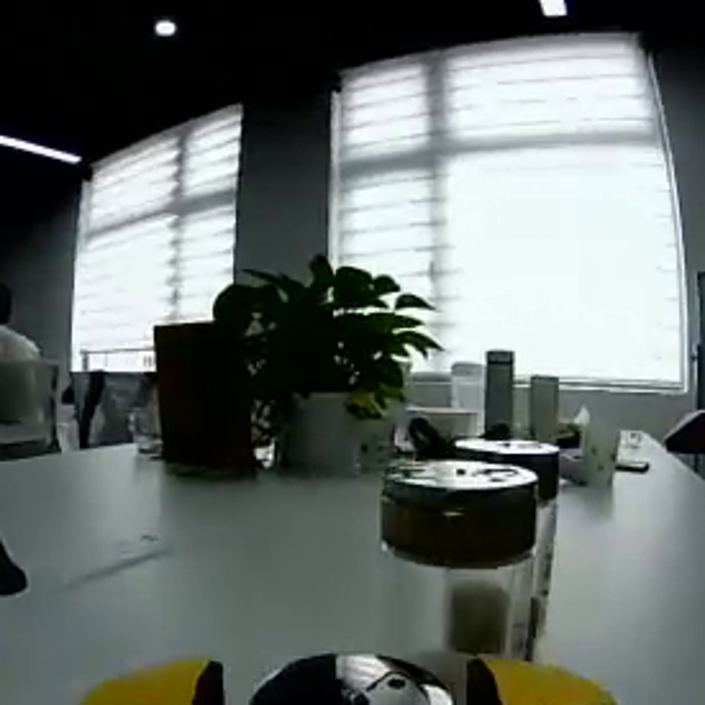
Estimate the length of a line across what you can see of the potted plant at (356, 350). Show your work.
Physical span ≈ 31.2 cm
Edges: (251, 389), (420, 328)
Apparent span = sqrt((420 - 251)^2 + (389 - 328)^2) = 180 px
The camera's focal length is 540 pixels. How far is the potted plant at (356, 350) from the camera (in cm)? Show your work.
Depth = focal length * physical span / apparent span = 540 * 31.2 / 180 = 93.6 cm
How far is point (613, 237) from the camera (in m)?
2.12
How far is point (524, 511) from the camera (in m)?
0.16
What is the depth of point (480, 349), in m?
2.46
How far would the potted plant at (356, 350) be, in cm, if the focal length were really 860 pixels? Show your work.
Depth = focal length * physical span / apparent span = 860 * 31.2 / 180 = 149.1 cm
